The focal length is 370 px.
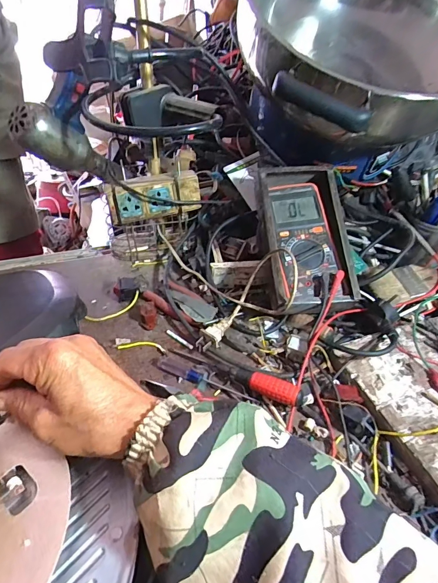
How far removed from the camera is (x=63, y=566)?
0.790 ft

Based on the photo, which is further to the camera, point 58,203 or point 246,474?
point 58,203

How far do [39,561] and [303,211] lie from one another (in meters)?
0.47

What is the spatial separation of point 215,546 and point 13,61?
0.87 m

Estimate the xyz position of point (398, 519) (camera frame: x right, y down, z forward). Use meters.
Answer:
(0.115, 0.146, 0.235)

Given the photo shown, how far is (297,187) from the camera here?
1.772ft

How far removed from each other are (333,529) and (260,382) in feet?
0.62

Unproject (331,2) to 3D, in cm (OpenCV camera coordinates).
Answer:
(16.6, -42.6, 54.2)

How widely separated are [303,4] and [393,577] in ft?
2.20

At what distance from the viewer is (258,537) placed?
8.66 inches

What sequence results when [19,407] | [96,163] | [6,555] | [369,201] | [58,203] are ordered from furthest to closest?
1. [58,203]
2. [369,201]
3. [96,163]
4. [19,407]
5. [6,555]

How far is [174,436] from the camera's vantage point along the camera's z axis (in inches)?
9.37

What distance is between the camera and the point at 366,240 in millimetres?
605

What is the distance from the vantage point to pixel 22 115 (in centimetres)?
41.8

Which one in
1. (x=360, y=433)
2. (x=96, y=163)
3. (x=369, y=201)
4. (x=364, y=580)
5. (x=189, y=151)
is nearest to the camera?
(x=364, y=580)

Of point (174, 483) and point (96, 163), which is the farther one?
point (96, 163)

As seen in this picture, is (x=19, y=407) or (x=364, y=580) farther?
(x=19, y=407)

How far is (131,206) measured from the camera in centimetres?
53.1

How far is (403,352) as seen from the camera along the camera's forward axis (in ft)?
1.48

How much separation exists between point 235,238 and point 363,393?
0.30m

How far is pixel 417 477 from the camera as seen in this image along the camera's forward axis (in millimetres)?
347

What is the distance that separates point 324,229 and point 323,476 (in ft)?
1.17

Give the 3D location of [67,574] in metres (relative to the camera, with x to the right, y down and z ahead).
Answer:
(-0.098, 0.183, 0.238)
